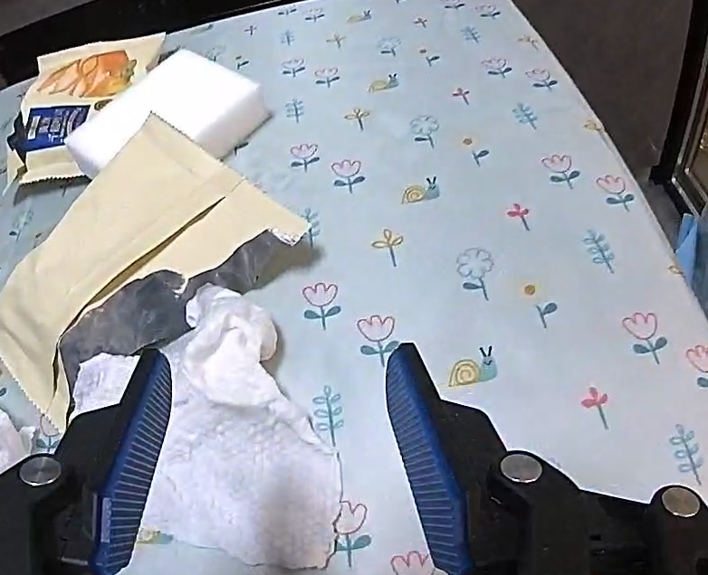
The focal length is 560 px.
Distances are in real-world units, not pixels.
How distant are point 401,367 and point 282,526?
4.06 inches

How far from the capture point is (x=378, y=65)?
1.127 ft

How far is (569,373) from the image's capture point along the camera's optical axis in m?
0.204

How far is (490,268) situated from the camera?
238 millimetres

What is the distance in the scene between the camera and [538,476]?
0.080 meters

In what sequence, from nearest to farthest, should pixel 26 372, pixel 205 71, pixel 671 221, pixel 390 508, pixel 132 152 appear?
1. pixel 390 508
2. pixel 26 372
3. pixel 132 152
4. pixel 205 71
5. pixel 671 221

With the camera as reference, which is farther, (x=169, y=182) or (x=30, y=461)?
(x=169, y=182)

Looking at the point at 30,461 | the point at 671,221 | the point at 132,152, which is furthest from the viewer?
the point at 671,221

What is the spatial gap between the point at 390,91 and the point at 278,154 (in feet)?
0.263

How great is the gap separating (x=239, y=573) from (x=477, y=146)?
229mm

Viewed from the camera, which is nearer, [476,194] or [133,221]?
[133,221]

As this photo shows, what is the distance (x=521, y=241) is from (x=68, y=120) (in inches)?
11.42

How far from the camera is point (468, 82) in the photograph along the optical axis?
0.318 metres

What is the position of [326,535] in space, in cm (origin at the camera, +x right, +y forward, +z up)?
(-0.7, 18.1, -8.6)

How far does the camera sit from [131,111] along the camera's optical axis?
0.948 ft

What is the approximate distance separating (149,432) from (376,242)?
0.170 m

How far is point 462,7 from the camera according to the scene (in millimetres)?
376

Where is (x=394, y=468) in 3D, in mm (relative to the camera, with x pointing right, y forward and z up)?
(16, 195, -65)

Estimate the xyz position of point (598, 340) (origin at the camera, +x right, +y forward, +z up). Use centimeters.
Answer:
(9.8, 20.9, -2.3)

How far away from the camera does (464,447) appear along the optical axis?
9.1cm

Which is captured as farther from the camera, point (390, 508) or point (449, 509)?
point (390, 508)

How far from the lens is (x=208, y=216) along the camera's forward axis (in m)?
0.242

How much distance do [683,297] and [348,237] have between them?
0.512 ft
